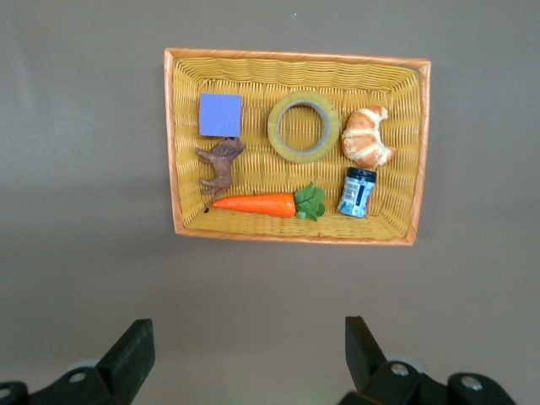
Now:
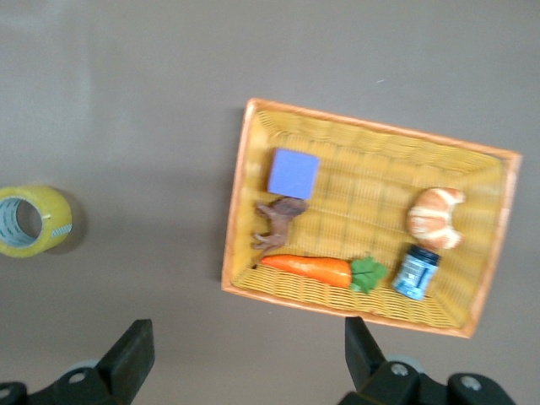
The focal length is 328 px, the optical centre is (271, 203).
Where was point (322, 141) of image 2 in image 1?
[248, 82]
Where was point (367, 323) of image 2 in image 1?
[322, 248]
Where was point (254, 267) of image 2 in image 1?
[206, 211]
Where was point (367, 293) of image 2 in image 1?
[315, 219]
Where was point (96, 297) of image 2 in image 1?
[71, 263]
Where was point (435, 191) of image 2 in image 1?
[360, 110]
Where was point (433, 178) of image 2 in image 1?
[358, 100]
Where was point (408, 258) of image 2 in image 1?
[347, 180]
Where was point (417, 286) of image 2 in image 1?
[357, 204]
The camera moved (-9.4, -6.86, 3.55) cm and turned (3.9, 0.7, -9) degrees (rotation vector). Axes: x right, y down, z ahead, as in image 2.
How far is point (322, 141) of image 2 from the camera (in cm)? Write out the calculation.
Same point in image 1: (248, 82)
Lens distortion: small
With the camera's turn undone = (248, 82) rotated by (-3.9, -0.7, 9) degrees = (262, 104)
Shift in x = 262 − 322 = -60 px
Pixels from centre = 262 − 271 = -9 px
Depth = (focal length × move right − pixels from centre × move ahead) / shift = (328 × (-9.4) − (-9) × 3.55) / (-60) = (-3083.2 − (-31.95)) / (-60) = -3051.25 / (-60) = 50.9 cm
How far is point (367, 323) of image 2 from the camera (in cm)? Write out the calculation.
Same point in image 1: (322, 248)
Lens distortion: small
With the camera's turn undone = (322, 248) rotated by (-3.9, -0.7, 9) degrees = (309, 278)
Shift in x = 309 − 367 = -58 px
Pixels from centre = 309 − 271 = 38 px
Depth = (focal length × move right − pixels from centre × move ahead) / shift = (328 × (-9.4) − 38 × 3.55) / (-58) = (-3083.2 − 134.9) / (-58) = -3218.1 / (-58) = 55.5 cm
